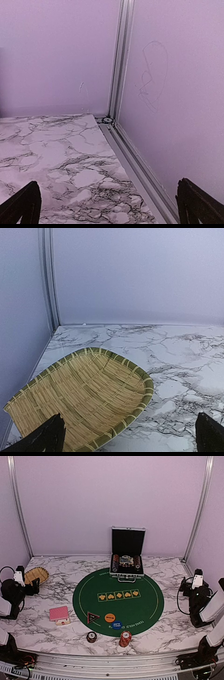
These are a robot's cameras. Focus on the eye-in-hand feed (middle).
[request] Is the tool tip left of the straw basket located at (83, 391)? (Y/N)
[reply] N
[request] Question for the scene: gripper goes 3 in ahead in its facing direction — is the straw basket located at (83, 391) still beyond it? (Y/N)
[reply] Y
